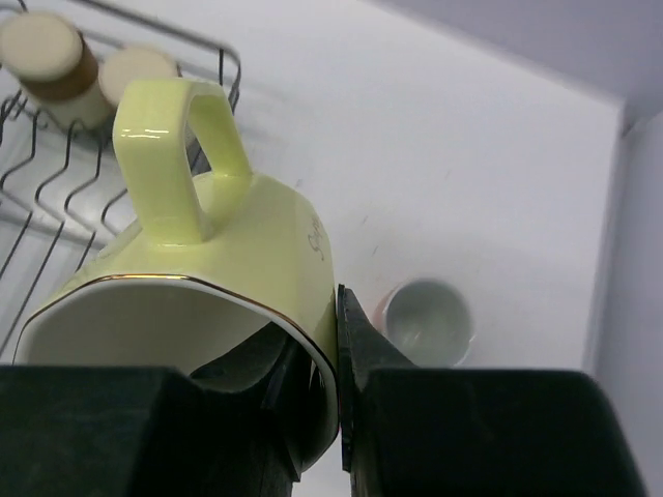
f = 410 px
Is the pale yellow mug at x=249, y=249 at less than 150 millimetres from the camera? Answer yes or no.
yes
Is the surface at x=513, y=353 at less than 1000 millimetres from the camera? Answer yes or no.
yes
Is the surface at x=544, y=283 at less than 200 millimetres from the camera? Answer yes or no.
no
Is the surface at x=17, y=97 at less than 200 millimetres from the camera? Answer yes or no.
no
Is the surface at x=338, y=103 at less than 300 millimetres from the camera? Answer yes or no.
no
